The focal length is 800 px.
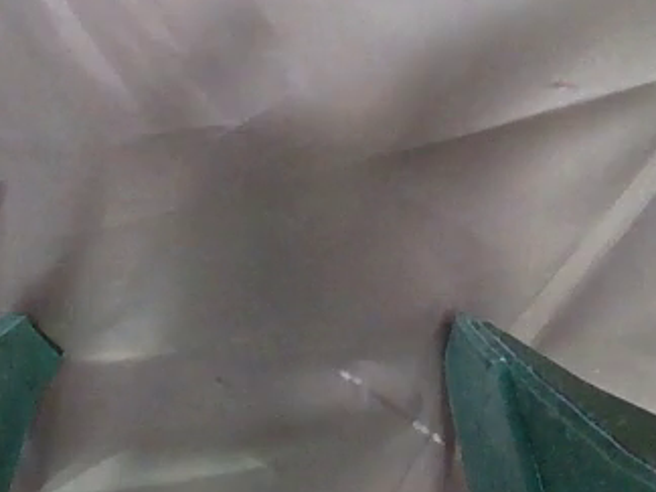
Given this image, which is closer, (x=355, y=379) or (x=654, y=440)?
(x=654, y=440)

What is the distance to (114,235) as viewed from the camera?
0.14 metres

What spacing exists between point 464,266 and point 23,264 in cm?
8.0

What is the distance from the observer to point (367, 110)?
0.13 meters

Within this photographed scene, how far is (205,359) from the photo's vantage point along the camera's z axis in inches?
5.87

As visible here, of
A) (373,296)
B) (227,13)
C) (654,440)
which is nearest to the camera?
(654,440)

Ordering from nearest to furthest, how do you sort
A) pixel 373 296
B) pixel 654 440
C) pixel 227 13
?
pixel 654 440 → pixel 227 13 → pixel 373 296

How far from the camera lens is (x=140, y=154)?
0.439ft

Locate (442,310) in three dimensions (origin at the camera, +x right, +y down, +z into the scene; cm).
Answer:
(2.1, 1.2, 14.9)

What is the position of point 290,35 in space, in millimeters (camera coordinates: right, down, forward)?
(-6, -34, 128)

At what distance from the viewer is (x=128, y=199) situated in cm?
13.7

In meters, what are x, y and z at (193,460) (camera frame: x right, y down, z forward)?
(-0.027, 0.043, 0.157)

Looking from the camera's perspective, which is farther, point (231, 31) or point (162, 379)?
point (162, 379)

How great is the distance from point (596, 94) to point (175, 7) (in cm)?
7.1

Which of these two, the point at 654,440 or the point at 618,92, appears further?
the point at 618,92

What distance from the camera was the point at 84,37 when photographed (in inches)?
4.97

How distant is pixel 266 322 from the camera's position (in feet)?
0.48

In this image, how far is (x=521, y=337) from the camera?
15.3 cm

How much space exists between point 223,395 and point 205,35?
6.8 centimetres

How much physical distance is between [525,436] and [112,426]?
8.2cm

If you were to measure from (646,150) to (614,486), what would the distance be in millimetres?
75

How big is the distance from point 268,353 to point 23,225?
0.05m

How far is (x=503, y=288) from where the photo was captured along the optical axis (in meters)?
0.15
